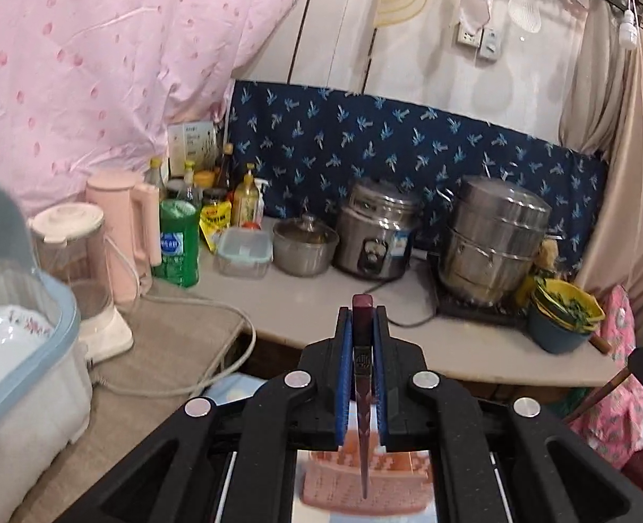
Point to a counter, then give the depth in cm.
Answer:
(468, 338), 74.9 cm

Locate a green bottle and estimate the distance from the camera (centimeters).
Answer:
(178, 242), 67.0 centimeters

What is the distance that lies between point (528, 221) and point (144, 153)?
39.44 inches

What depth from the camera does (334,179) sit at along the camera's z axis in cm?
112.0

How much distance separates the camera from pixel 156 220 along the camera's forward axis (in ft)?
1.807

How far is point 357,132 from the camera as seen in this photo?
1023 millimetres

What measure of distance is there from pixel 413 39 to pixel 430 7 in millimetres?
155

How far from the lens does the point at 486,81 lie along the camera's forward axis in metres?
0.950

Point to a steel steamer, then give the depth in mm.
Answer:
(494,237), 716 mm

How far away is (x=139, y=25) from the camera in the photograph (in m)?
0.496

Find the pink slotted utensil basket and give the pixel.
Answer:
[393, 487]

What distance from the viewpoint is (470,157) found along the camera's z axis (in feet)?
3.194

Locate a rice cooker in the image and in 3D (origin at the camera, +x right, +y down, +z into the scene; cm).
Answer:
(377, 232), at (15.0, -7.8, 85.9)

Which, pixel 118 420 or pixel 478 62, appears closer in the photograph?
pixel 118 420

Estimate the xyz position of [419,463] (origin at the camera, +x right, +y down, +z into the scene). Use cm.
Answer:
(11.0, 25.1, 33.2)

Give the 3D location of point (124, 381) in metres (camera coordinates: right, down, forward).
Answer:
(-0.317, 0.195, 0.428)

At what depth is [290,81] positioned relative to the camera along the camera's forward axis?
3.562 ft

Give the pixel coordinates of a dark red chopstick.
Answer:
(362, 396)

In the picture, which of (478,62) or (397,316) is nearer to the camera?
(397,316)

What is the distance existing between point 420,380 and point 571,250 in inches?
47.27

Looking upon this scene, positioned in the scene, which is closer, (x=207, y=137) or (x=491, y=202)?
(x=491, y=202)

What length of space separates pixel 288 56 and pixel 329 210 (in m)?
0.614

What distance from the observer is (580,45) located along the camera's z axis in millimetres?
784
